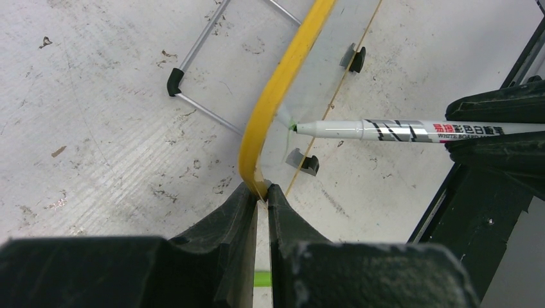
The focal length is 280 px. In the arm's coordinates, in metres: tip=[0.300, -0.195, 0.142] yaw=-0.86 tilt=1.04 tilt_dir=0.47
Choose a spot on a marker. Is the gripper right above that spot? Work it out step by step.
Marker: at (437, 131)
Where the gripper would land: (216, 187)
Offset right in the image ≈ 0.065 m
Offset up in the image ≈ 0.027 m
Image right, in the arm's axes = (cos(yaw), sin(yaw)) = (cos(-0.86), sin(-0.86)) = (0.652, -0.758)
Image up, in the arm's axes = (-sin(yaw), cos(yaw)) = (0.758, 0.652)
Move = offset right * image right + offset up * image up = 0.065 * (0.652, -0.758) + 0.027 * (0.758, 0.652) = (0.063, -0.032) m
Target = tip + move = (0.300, -0.195) + (0.063, -0.032) = (0.363, -0.227) m
Length of the move = sqrt(0.063^2 + (-0.032)^2) = 0.071 m
Lined up (within 0.02 m)? 0.071 >= 0.02, so no
